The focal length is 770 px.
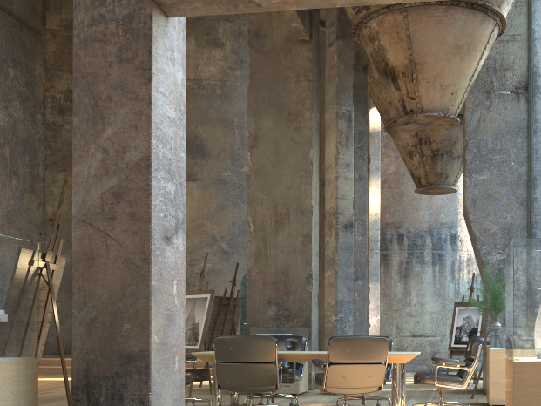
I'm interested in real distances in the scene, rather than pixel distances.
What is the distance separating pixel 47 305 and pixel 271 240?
6.54 meters

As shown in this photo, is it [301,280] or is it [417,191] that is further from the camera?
[417,191]

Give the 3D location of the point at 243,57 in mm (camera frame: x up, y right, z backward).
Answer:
(3690, -659, -20790)

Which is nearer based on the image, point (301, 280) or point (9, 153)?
point (301, 280)

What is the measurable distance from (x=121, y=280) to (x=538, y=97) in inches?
860

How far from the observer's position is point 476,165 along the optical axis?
11.6 meters

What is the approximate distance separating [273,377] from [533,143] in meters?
19.7

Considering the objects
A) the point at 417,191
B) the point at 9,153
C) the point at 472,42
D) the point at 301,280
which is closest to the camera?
the point at 472,42

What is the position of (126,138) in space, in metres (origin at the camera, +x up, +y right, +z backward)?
(0.45, -1.04, -5.84)

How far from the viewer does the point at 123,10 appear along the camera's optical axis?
6002 mm

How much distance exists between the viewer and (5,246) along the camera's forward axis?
4513 centimetres

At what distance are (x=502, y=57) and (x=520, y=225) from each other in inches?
100

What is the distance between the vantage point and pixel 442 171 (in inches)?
563

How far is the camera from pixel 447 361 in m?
7.71

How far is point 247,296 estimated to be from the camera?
12590 mm

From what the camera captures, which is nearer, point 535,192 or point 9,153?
point 9,153

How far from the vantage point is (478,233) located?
11.4 meters

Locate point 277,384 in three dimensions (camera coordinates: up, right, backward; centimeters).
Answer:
(-181, 6, -756)

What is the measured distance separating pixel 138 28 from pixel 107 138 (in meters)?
0.82

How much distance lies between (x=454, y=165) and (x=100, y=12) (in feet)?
31.2

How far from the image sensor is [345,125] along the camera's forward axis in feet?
38.9

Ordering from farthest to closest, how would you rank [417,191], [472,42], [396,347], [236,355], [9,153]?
[9,153]
[396,347]
[417,191]
[472,42]
[236,355]

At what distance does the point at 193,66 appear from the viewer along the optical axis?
20.6m
